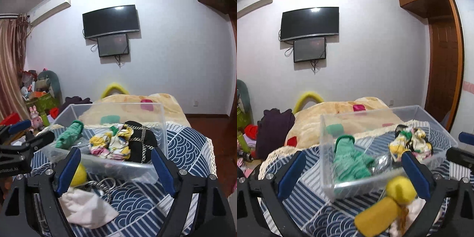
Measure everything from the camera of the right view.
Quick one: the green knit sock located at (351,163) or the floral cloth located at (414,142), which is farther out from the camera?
That's the floral cloth.
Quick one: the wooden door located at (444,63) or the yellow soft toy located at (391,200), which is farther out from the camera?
That's the wooden door.
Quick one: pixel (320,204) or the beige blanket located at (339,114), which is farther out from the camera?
That's the beige blanket located at (339,114).
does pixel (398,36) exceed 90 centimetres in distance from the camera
Yes
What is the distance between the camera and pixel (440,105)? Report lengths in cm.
Somewhere near 167.4 centimetres.
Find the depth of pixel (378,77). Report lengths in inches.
Roughly 63.7 inches.
